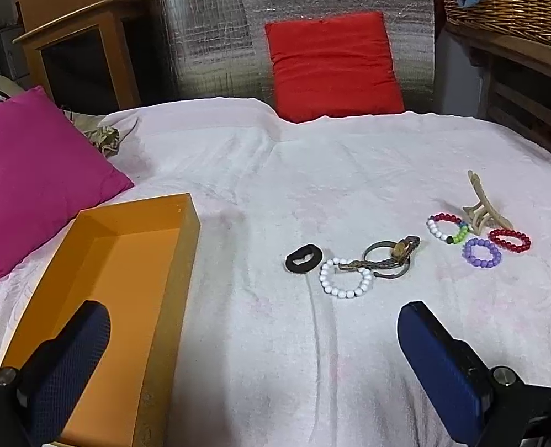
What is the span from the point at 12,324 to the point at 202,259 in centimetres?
32.7

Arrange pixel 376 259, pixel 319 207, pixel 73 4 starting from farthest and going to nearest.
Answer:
1. pixel 73 4
2. pixel 319 207
3. pixel 376 259

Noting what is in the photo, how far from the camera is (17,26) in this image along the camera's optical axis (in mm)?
3200

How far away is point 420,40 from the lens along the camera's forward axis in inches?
39.68

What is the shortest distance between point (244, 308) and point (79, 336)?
31.5cm

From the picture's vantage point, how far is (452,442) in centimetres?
23.9

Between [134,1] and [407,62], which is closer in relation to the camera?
[134,1]

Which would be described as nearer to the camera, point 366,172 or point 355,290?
point 355,290

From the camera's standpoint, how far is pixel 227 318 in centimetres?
38.2

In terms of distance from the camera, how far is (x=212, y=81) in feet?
3.877

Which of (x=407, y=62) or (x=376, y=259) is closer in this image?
(x=376, y=259)

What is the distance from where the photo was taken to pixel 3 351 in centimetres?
35.0

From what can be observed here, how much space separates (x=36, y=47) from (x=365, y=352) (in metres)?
1.307

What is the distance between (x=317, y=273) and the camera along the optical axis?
0.423 meters

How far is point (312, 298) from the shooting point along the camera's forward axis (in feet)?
1.286

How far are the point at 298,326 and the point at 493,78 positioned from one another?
49.42 inches

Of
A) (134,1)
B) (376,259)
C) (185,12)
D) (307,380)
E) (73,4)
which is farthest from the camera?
(185,12)

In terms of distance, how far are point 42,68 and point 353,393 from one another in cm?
131.1

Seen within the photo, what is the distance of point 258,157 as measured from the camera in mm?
717

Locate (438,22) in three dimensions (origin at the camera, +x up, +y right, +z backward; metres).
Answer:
(0.716, 0.611, -0.971)

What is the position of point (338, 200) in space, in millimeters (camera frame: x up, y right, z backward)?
(36, 101, -540)

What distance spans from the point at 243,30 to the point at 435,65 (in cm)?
73.9

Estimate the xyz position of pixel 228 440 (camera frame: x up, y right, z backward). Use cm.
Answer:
(-21.3, -4.1, -28.0)
